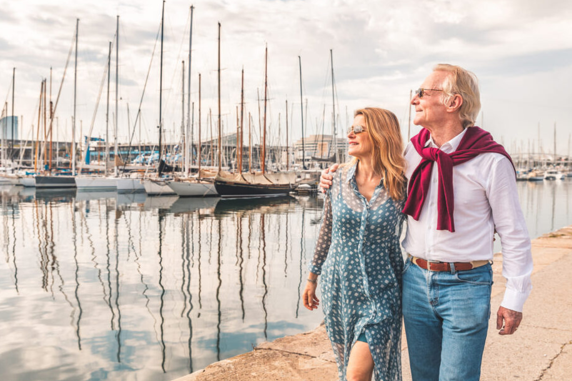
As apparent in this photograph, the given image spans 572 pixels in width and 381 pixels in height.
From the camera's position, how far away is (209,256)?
1347 cm

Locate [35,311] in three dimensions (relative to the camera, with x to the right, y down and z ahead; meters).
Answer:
(-4.18, 2.02, 8.41)

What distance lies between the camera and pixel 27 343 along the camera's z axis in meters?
6.91

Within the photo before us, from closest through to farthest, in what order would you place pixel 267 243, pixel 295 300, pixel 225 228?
1. pixel 295 300
2. pixel 267 243
3. pixel 225 228

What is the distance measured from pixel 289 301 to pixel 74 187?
150ft

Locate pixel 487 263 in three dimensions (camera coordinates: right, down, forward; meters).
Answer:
(0.88, 0.32, 2.20)

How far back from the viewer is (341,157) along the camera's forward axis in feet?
187

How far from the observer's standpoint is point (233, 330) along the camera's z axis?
7.33 metres

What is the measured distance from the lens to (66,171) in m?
54.2

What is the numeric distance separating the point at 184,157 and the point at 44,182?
1358 cm

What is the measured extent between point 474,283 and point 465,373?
1.23ft

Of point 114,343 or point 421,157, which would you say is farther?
point 114,343

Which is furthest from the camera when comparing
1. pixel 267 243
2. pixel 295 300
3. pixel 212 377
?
pixel 267 243

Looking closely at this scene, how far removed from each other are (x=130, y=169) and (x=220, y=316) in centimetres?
5036

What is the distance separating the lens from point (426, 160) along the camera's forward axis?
2.26 metres

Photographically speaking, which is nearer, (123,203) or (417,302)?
(417,302)

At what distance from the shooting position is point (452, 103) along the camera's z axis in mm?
2276

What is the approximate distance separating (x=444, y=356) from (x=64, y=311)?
7673 mm

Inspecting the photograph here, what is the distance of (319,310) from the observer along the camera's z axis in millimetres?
8437

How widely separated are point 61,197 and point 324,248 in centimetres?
3973

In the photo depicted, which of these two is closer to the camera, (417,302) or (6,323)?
(417,302)

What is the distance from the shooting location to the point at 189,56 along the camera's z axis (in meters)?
41.7

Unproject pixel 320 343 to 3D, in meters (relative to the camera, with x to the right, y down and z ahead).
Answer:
(0.35, 1.56, 5.14)
